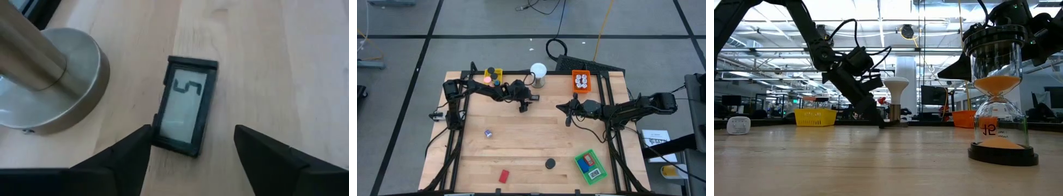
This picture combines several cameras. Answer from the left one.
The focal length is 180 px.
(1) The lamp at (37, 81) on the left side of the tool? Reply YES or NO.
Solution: YES
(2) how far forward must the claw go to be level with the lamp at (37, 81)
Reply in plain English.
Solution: Measured along the approach axis, the fingertips are short of the lamp at (37, 81) by 1.0 inches.
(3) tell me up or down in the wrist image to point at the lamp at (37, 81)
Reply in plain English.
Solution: As shown by the wrist cam, the gripper reaches the lamp at (37, 81) in aim by moving up.
